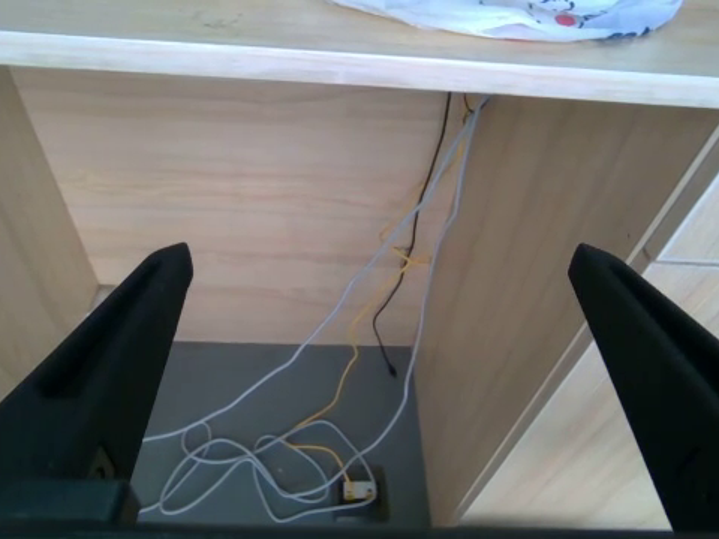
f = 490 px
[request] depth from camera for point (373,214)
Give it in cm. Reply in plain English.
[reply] The distance between the lens and point (373,214) is 98.7 cm.
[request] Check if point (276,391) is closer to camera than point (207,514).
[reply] No.
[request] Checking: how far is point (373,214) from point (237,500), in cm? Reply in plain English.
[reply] Taking depth into account, point (373,214) and point (237,500) are 64.2 cm apart.
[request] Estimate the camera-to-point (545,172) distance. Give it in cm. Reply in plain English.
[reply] Point (545,172) appears at a camera distance of 59.3 cm.
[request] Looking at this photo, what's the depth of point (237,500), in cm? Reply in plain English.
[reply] The distance from the camera to point (237,500) is 102.5 cm.
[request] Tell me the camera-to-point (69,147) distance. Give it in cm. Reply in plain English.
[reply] The camera sees point (69,147) at a depth of 86.5 cm.
